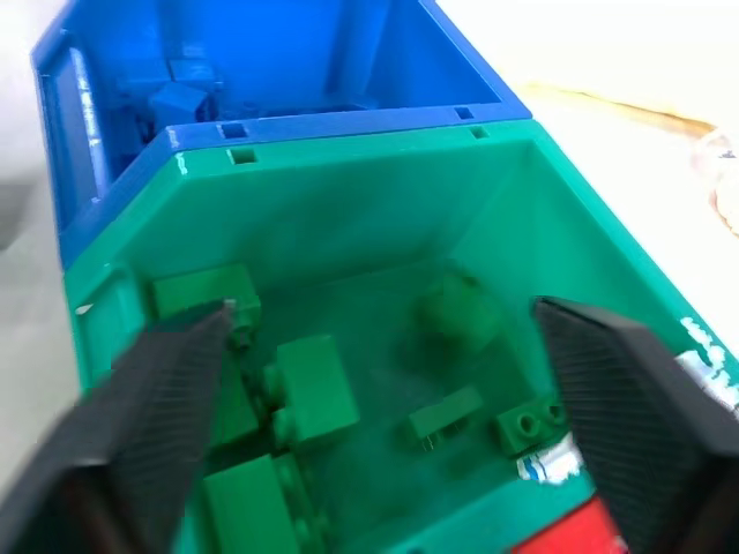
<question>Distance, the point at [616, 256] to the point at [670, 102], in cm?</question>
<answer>~32.3 cm.</answer>
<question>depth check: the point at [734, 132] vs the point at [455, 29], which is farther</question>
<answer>The point at [734, 132].</answer>
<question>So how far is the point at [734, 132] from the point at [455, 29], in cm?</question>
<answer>~27.0 cm.</answer>
